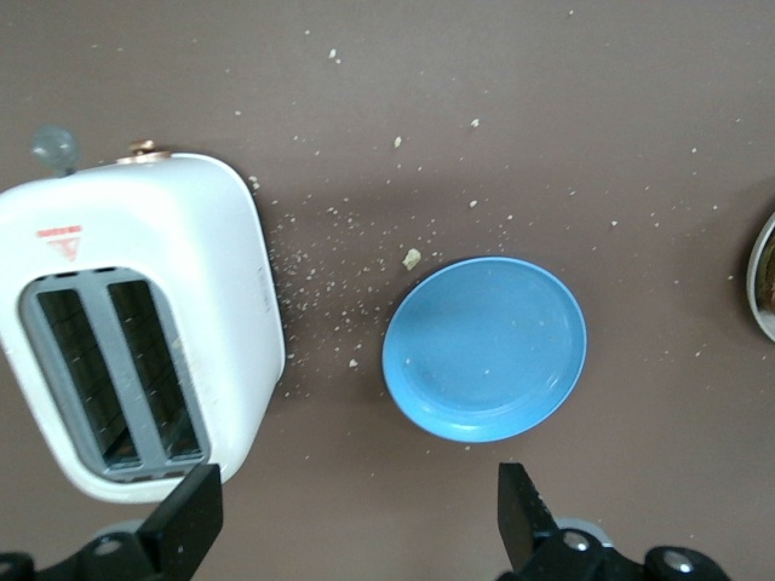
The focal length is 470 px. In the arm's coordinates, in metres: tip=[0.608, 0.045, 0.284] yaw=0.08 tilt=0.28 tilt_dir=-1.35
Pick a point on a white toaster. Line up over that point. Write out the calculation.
White toaster: at (133, 340)
Spot straight below the gripper: (366, 250)
Error right in the image ~ -0.145 m
Error up in the image ~ -0.010 m
Image right, in the arm's axes = (cos(yaw), sin(yaw)) = (cos(0.08), sin(0.08)) = (0.997, 0.080)
Image up, in the arm's axes = (-sin(yaw), cos(yaw)) = (-0.080, 0.997)
Move = error right * image right + error up * image up = -0.145 * (0.997, 0.080) + (-0.010) * (-0.080, 0.997) = (-0.144, -0.022) m
Target = tip + move = (0.608, 0.045) + (-0.144, -0.022) = (0.464, 0.023) m
Length of the move = sqrt((-0.144)**2 + (-0.022)**2) = 0.146 m
Lined up before the move (within 0.02 m)? 0.146 >= 0.02, so no
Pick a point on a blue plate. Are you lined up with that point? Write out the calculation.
Blue plate: at (484, 347)
Spot straight below the gripper: (366, 250)
Error right in the image ~ 0.114 m
Error up in the image ~ -0.103 m
Image right, in the arm's axes = (cos(yaw), sin(yaw)) = (cos(0.08), sin(0.08)) = (0.997, 0.080)
Image up, in the arm's axes = (-sin(yaw), cos(yaw)) = (-0.080, 0.997)
Move = error right * image right + error up * image up = 0.114 * (0.997, 0.080) + (-0.103) * (-0.080, 0.997) = (0.122, -0.094) m
Target = tip + move = (0.608, 0.045) + (0.122, -0.094) = (0.730, -0.049) m
Length of the move = sqrt(0.122**2 + (-0.094)**2) = 0.154 m
Lined up (within 0.02 m)? 0.154 >= 0.02, so no
